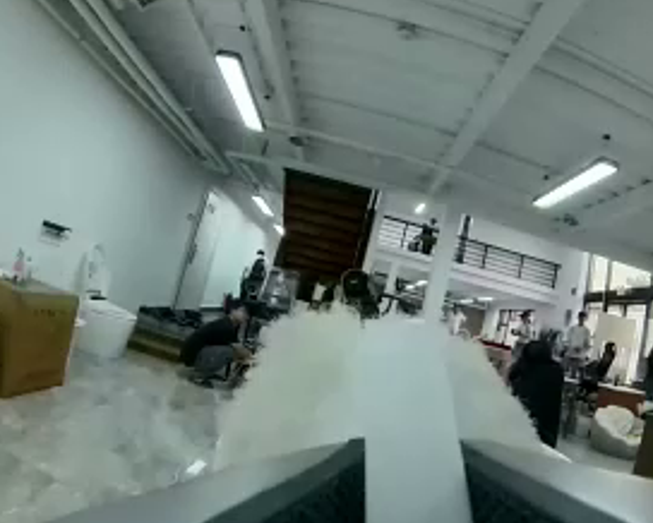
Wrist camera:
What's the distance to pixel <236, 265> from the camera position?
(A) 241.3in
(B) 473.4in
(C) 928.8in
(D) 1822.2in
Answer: A
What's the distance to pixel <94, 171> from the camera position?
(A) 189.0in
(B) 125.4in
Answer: B
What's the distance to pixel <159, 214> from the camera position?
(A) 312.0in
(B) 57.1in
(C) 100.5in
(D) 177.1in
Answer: D
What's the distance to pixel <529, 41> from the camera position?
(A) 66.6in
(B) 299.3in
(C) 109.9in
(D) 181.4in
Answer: A
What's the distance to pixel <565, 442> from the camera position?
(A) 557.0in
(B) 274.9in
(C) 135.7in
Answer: C
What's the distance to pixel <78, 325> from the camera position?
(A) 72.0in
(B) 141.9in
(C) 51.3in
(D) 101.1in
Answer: D
